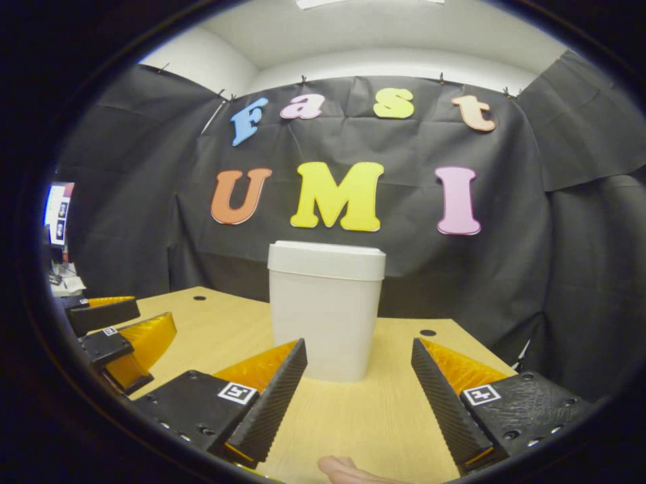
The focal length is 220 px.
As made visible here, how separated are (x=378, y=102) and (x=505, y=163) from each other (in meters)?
0.67

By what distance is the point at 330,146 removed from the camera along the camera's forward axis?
84.7 centimetres

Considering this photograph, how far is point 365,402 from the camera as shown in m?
0.28

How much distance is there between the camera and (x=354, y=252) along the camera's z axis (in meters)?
0.33

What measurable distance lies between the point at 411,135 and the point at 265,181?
0.68 metres

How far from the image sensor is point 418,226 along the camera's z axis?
0.71 m

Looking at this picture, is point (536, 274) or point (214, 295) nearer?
point (536, 274)

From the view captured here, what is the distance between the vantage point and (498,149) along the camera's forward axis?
58.9cm

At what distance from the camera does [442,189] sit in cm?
68.8

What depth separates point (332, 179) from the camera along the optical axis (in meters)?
0.82

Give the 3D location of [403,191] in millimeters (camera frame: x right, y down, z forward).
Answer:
(296, -221, 747)

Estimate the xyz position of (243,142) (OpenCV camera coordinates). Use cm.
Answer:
(-45.0, -59.4, 97.2)

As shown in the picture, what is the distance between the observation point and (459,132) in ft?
2.20

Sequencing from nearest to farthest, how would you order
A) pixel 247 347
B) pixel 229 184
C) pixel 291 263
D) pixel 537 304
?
pixel 291 263, pixel 247 347, pixel 537 304, pixel 229 184

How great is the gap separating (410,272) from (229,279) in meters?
0.78

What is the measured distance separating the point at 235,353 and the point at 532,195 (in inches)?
47.64

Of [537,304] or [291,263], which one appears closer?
[291,263]

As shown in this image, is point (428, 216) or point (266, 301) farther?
point (266, 301)

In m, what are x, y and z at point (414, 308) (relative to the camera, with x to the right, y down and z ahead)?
(0.341, 0.287, 0.723)

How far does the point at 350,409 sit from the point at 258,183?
3.169ft

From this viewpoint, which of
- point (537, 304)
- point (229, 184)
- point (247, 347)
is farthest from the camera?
point (229, 184)

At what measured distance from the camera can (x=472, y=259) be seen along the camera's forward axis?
0.65 metres

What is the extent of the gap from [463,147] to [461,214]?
34.9 centimetres
